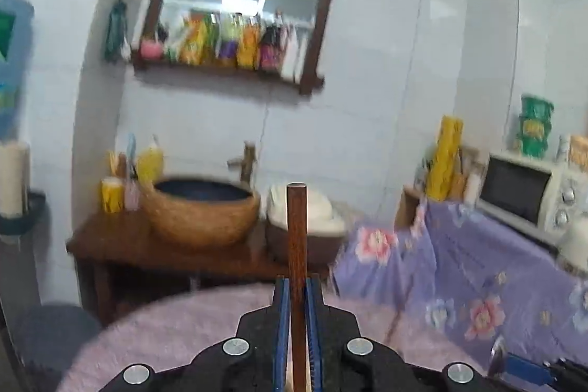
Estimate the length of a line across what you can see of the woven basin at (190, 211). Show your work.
Real size ≈ 34.3 cm
Opposite edges: (145, 212), (258, 212)
Size in the image = 258 - 145 = 113 px
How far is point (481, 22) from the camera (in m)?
1.204
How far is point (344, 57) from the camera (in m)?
1.249
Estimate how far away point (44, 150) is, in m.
0.713
